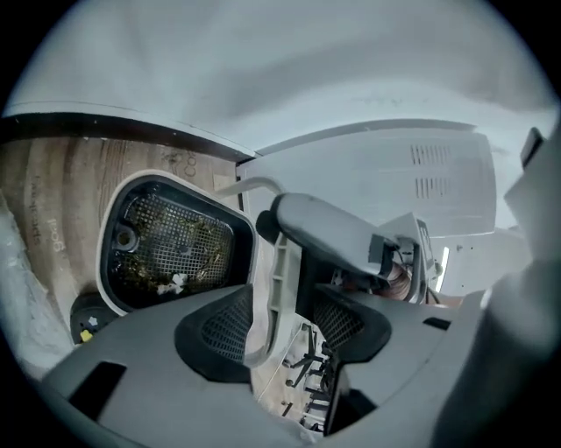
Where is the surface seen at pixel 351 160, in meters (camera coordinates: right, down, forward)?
(0.163, -0.149, 0.274)

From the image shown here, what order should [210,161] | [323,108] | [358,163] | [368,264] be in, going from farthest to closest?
1. [210,161]
2. [358,163]
3. [323,108]
4. [368,264]

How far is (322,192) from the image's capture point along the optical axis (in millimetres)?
323

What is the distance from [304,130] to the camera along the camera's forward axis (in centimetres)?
29.7

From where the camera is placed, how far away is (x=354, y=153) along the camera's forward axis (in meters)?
0.266

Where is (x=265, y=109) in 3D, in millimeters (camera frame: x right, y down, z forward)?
(-32, -220, 208)

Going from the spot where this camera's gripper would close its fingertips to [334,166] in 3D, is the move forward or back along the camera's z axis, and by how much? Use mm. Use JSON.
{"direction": "forward", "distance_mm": 186}

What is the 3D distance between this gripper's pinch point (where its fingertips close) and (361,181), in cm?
28.5

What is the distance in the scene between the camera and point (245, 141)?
0.318 meters

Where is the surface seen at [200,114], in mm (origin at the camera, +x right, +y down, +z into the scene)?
(-150, -203, 179)

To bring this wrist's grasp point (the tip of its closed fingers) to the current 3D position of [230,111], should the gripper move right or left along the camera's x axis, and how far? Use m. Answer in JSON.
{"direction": "left", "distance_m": 0.103}

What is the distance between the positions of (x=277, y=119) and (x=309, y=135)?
104mm

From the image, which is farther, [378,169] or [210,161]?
[210,161]

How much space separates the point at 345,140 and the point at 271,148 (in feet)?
0.680

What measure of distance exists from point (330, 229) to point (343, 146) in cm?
29.6

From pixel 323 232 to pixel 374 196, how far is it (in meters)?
0.275

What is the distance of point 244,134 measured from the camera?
0.284 m

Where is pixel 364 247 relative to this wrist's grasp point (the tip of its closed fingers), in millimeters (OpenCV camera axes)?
(47, -37, -30)

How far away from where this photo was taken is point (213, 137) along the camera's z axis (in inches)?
10.34

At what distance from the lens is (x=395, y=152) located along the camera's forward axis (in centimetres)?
22.2

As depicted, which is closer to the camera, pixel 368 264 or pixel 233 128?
pixel 368 264

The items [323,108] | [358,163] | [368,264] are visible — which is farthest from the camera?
[358,163]

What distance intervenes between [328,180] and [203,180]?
338mm

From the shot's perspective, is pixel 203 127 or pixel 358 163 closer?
pixel 203 127

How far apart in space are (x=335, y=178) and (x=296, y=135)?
15.6 cm

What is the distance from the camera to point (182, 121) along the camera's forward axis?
18.0 cm

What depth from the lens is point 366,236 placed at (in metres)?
0.082
